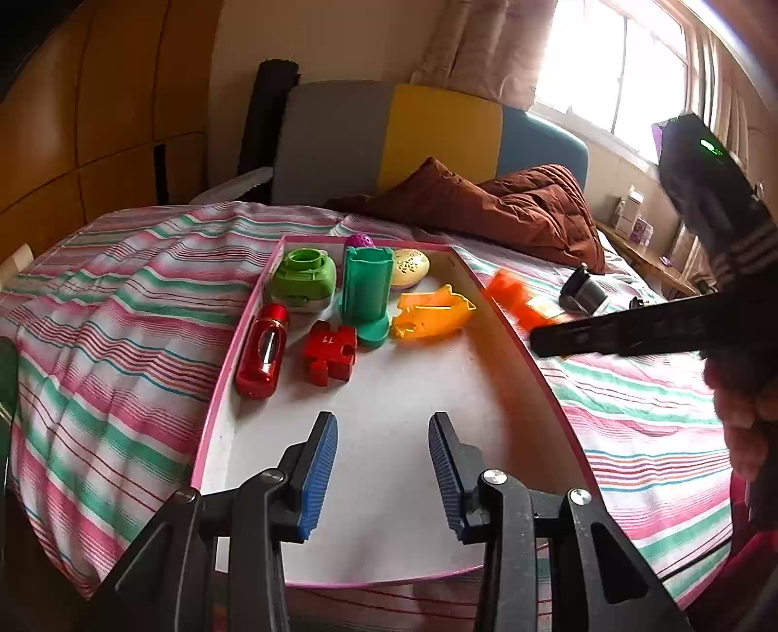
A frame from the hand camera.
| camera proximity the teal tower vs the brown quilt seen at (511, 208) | teal tower |
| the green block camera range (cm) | 21.2 |
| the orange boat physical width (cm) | 3.8 |
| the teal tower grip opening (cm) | 3.5 |
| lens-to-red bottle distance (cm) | 16.7 |
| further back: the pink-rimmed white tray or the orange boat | orange boat |
